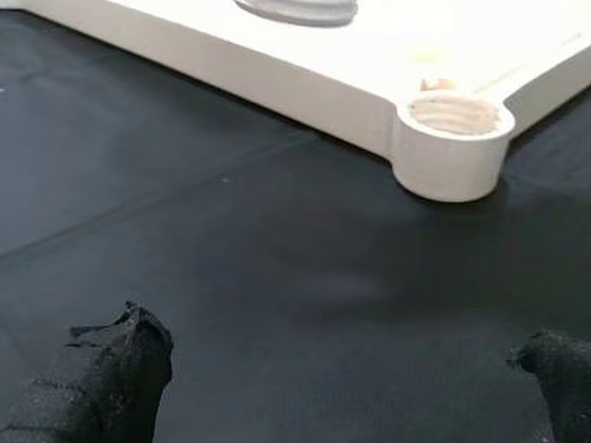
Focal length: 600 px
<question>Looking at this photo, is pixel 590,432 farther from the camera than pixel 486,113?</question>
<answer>No</answer>
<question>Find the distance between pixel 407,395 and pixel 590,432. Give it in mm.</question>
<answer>Going straight from pixel 407,395 to pixel 590,432 covers 109 mm.</answer>
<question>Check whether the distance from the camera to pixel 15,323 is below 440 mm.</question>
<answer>Yes</answer>
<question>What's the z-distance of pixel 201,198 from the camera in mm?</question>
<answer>Looking through the camera, pixel 201,198 is about 290 mm away.</answer>
